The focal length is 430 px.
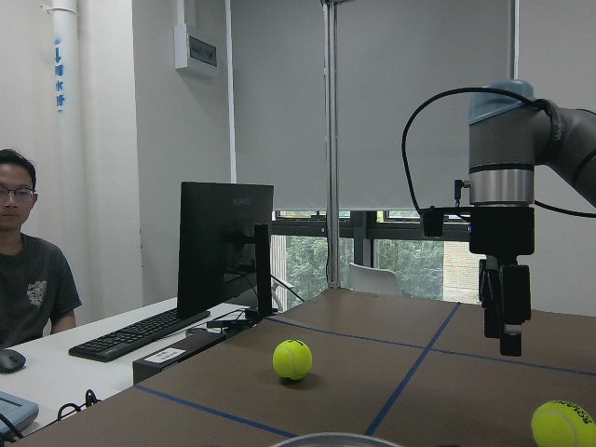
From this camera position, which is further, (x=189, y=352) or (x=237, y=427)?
(x=189, y=352)

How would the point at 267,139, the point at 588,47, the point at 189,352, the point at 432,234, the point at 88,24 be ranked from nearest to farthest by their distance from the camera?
the point at 432,234 → the point at 189,352 → the point at 588,47 → the point at 88,24 → the point at 267,139

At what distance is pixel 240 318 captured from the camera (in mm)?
1364

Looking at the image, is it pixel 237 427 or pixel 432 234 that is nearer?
pixel 432 234

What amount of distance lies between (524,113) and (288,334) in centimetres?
66.3

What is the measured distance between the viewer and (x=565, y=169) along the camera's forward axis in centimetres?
53.4

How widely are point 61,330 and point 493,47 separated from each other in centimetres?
238.9

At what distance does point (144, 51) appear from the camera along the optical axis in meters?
2.270

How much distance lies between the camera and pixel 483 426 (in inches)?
23.11

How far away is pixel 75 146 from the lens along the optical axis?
7.552 feet

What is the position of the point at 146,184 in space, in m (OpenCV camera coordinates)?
(-0.796, -0.213, 2.275)

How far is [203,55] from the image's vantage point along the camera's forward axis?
2610 mm

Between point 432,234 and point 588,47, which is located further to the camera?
point 588,47

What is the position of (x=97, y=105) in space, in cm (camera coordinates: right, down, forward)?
(-107.4, -64.1, 231.2)

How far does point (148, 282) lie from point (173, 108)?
3.230ft

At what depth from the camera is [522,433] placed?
0.568m

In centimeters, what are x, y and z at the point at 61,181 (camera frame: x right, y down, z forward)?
(-125.9, -23.6, 230.3)

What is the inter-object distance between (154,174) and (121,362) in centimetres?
142.2

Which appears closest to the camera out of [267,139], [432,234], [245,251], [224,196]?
[432,234]

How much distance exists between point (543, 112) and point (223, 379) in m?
0.628

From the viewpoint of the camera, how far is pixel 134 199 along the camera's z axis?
2242mm

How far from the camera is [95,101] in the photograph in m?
2.317

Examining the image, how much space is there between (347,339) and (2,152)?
4.283ft
